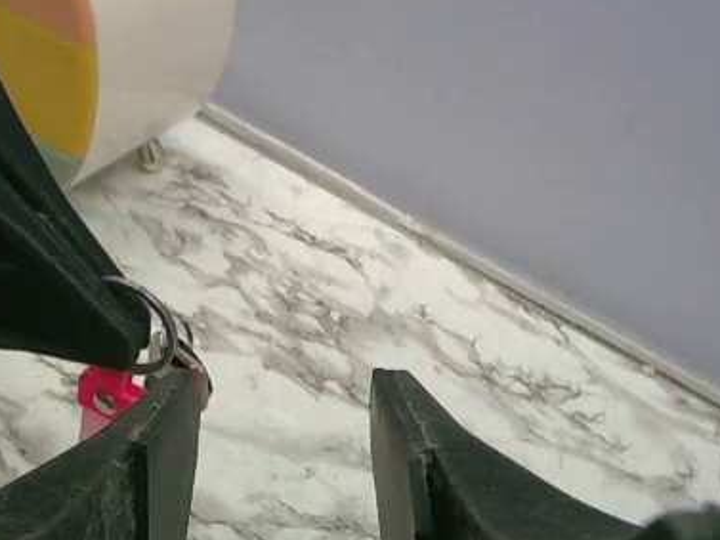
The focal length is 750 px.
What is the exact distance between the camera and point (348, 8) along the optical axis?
2.218ft

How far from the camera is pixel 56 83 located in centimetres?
46.5

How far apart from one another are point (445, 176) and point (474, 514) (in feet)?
2.144

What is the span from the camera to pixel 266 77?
74.7cm

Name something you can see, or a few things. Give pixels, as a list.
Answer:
- keyring (159, 331)

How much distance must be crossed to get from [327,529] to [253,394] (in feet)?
0.359

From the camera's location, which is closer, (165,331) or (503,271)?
(165,331)

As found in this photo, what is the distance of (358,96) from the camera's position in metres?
0.715

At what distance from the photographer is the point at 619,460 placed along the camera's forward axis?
1.907ft

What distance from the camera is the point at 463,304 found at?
0.663 metres

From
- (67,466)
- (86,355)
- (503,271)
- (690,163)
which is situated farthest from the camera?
(503,271)

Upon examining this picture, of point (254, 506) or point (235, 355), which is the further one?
point (235, 355)

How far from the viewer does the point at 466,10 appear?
633 millimetres

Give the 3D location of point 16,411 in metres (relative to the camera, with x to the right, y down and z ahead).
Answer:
(-0.212, 0.087, 0.449)

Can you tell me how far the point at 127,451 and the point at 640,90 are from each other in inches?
23.31

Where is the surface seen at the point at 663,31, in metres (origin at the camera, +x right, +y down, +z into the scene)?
(0.228, -0.179, 0.580)

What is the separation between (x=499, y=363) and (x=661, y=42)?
0.906ft

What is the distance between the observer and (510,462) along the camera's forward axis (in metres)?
0.095
